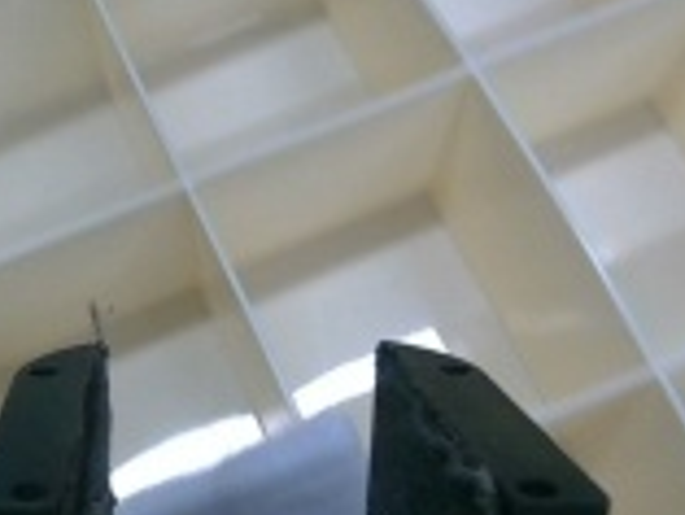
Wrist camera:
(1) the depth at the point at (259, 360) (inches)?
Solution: ~7.4 in
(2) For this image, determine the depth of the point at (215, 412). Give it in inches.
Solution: ~8.2 in
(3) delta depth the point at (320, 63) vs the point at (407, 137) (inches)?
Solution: ~1.6 in
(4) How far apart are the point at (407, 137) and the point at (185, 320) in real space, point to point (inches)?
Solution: ~2.5 in
